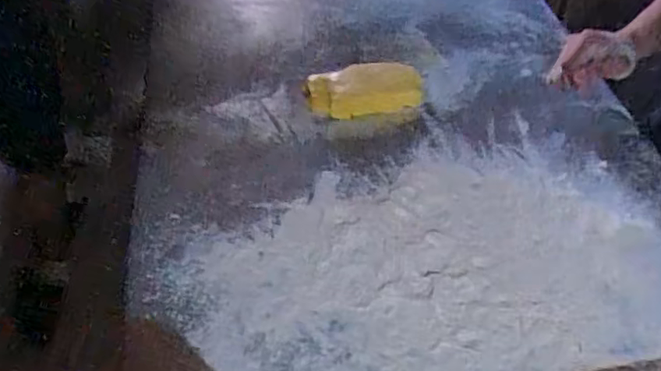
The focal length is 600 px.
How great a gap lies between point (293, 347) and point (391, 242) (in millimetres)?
148

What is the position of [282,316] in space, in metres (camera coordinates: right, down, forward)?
(-0.047, 0.129, 0.584)

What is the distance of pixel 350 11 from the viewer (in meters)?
0.939

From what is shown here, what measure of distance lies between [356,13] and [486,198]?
407mm

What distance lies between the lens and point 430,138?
747 mm

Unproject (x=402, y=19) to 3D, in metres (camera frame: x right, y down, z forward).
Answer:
(0.111, -0.256, 0.917)

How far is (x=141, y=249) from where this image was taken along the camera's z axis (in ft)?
2.111

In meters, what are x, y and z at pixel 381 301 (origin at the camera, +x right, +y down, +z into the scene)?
(0.051, 0.115, 0.590)

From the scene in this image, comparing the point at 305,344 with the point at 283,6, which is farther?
the point at 283,6

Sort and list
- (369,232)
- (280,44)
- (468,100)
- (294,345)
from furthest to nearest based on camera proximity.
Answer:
1. (280,44)
2. (468,100)
3. (369,232)
4. (294,345)

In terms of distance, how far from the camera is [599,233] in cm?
65.1

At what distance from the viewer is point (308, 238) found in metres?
0.638

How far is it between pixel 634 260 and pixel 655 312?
0.204ft

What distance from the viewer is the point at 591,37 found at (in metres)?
0.716

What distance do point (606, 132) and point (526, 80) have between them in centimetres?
13.8

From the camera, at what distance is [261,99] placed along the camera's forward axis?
800 mm

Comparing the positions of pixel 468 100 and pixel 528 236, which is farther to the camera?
pixel 468 100

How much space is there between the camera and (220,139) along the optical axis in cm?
76.7

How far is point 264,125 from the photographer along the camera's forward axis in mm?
782

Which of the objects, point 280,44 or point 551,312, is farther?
point 280,44

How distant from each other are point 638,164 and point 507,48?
0.259m

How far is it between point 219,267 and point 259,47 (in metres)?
0.396

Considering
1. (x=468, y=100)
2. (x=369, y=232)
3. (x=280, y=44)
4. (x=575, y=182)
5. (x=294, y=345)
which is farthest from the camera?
(x=280, y=44)
